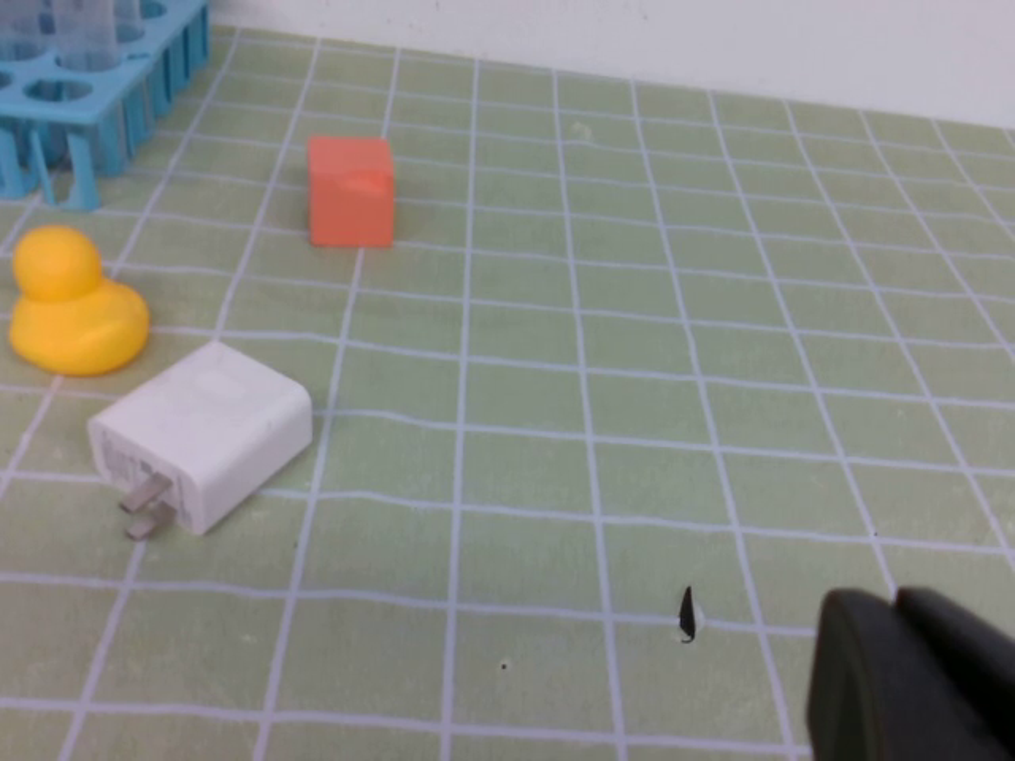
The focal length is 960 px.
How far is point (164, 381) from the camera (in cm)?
31.9
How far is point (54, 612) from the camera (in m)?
0.28
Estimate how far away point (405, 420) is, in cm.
35.9
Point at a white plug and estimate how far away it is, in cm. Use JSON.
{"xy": [192, 443], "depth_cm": 29.9}
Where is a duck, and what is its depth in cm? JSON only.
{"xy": [80, 324], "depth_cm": 34.8}
